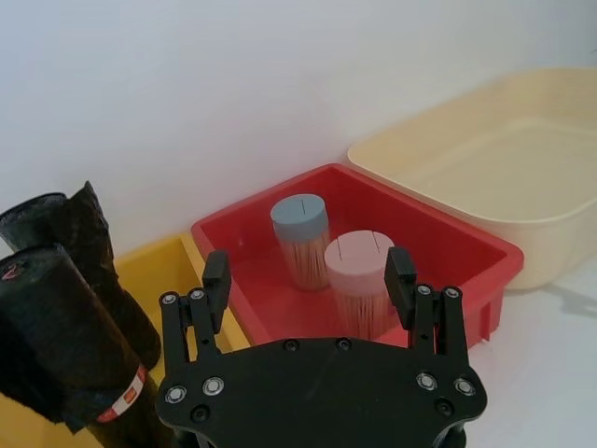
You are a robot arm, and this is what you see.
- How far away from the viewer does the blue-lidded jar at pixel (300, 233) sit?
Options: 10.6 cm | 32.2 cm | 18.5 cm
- 32.2 cm
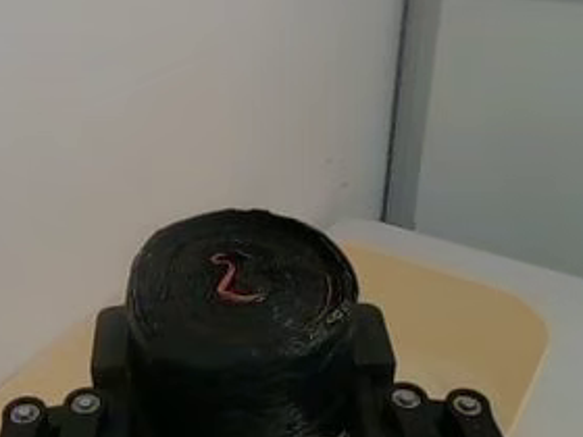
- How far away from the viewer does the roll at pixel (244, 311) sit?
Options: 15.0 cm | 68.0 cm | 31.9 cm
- 15.0 cm
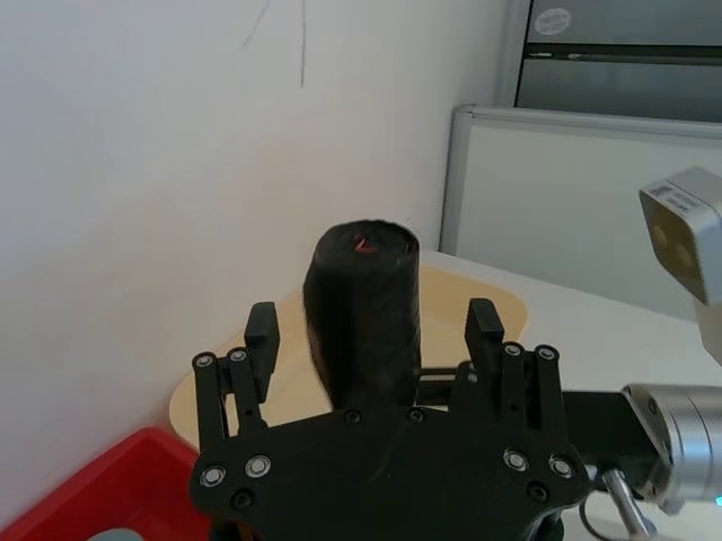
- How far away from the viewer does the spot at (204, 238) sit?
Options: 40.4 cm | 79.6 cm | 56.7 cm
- 40.4 cm
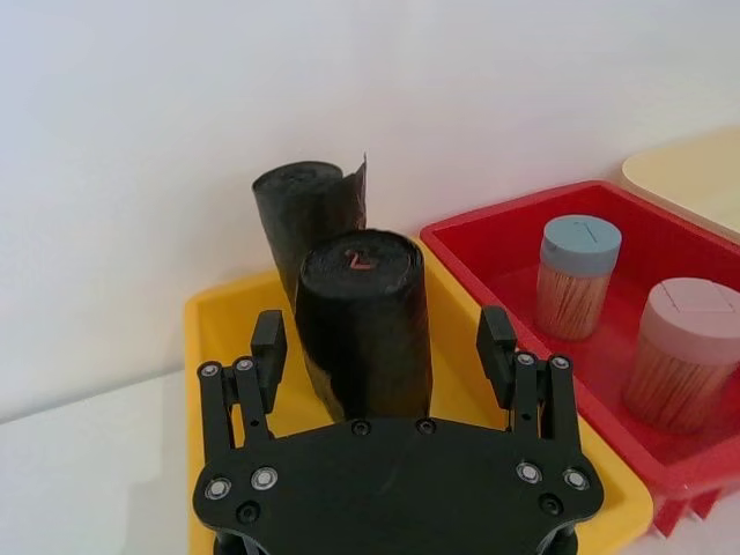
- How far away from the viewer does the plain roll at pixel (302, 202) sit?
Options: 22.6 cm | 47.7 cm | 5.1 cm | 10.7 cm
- 22.6 cm
